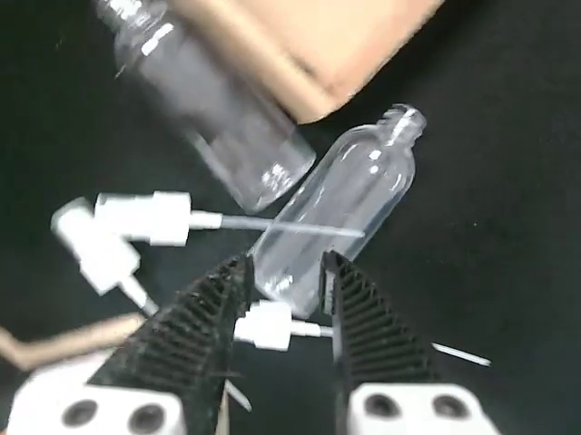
1. From the camera, how far is the surface at (496, 122)?
1. 8.8 inches
2. 17.2 inches
3. 4.5 inches
1
2. From the camera, how far is the surface at (339, 264)?
1. 2.6 inches
2. 5.1 inches
2
3. From the camera, how far is the surface at (551, 328)?
1. 21.6 inches
2. 10.3 inches
2
4. From the camera, how far is the surface at (71, 167)?
1. 22.4 inches
2. 7.8 inches
3. 11.1 inches
4. 15.8 inches
2
5. From the camera, how far is the surface at (94, 47)?
1. 7.5 inches
2. 12.6 inches
3. 4.4 inches
1
6. From the camera, how far is the surface at (102, 264)?
1. 14.8 inches
2. 4.0 inches
3. 28.2 inches
4. 7.7 inches
4
7. Not the pixel distance, the real one: how far is the surface at (94, 47) from the surface at (251, 207)?
1. 2.2 inches
2. 4.0 inches
2
